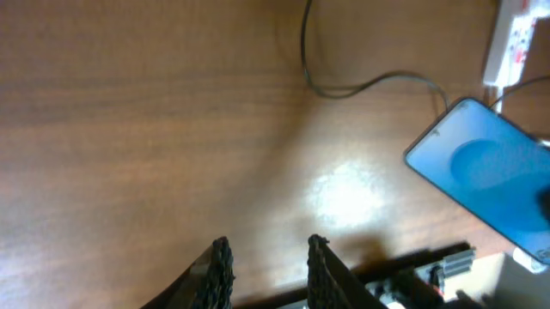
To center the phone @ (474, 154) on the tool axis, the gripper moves 6.5 in right and 1.1 in down.
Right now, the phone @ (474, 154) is 8.5 in from the gripper tips.
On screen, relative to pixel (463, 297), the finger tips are higher.
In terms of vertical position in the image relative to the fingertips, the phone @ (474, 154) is further up.
